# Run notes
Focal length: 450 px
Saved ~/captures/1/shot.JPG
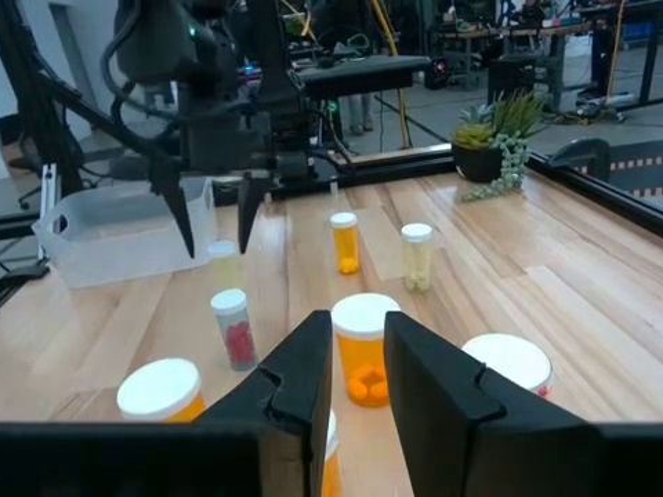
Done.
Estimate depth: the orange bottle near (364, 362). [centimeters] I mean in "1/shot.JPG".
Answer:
29.0 cm
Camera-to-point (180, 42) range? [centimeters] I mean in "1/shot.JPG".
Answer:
33.0 cm
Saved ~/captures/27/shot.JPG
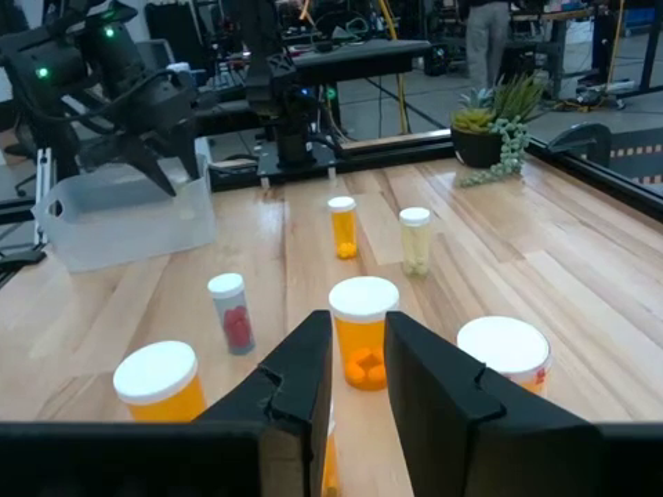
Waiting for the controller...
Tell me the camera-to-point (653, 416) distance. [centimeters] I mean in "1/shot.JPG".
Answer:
27.9 cm
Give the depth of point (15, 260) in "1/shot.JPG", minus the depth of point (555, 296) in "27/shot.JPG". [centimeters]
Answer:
21.4 cm
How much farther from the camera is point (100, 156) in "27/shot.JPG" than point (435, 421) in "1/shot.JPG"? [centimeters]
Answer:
40.8 cm
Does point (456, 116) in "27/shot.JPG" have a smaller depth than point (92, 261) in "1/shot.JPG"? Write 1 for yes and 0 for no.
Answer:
0
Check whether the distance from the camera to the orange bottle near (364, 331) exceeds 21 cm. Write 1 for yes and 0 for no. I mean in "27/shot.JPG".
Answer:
1
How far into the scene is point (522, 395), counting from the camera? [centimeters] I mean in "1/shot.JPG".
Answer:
6.6 cm
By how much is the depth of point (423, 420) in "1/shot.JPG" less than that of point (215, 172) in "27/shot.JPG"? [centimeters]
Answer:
65.5 cm
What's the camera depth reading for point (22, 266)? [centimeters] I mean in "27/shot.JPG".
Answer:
55.0 cm
